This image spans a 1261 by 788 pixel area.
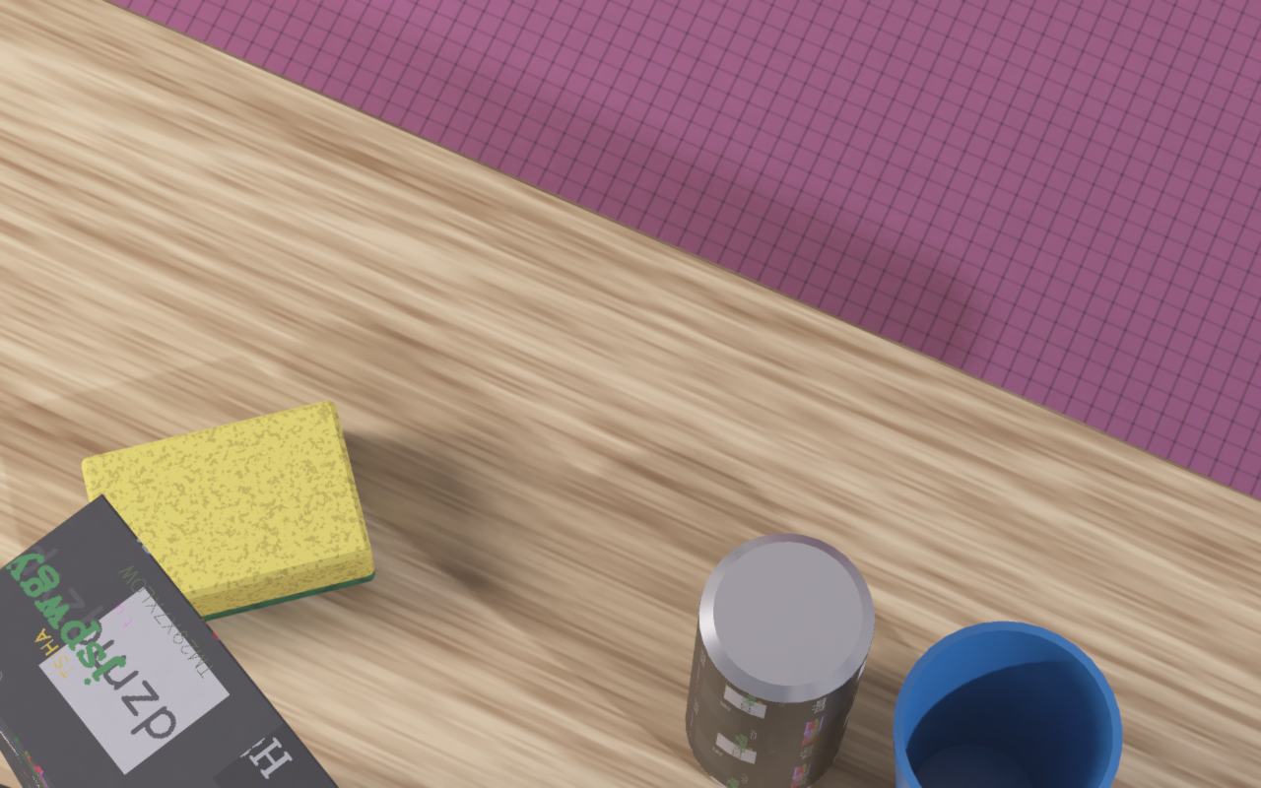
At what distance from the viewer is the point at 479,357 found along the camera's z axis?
1.25 metres

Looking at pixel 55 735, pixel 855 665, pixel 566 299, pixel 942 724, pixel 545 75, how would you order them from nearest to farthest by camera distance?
pixel 55 735 → pixel 855 665 → pixel 942 724 → pixel 566 299 → pixel 545 75

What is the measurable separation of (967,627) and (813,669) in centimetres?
6.1

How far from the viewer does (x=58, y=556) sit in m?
0.93

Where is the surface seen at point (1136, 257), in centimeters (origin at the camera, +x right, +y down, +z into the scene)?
(29.8, -8.0, 212.6)

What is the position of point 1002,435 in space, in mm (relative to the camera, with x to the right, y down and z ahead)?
(128, 14, 1245)

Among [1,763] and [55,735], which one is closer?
[55,735]

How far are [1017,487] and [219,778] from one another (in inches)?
16.05

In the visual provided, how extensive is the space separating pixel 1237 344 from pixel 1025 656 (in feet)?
3.33

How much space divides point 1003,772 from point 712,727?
4.58 inches

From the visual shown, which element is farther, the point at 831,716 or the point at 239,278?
the point at 239,278

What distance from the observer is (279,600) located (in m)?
1.22

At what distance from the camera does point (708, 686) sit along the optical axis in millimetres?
1108

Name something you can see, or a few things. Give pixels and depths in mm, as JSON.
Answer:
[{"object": "sponge", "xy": [244, 509], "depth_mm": 1197}]

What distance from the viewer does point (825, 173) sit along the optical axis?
7.023ft

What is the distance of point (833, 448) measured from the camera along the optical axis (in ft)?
4.08

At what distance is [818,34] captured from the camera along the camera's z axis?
2171 mm

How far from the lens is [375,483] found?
1235 mm
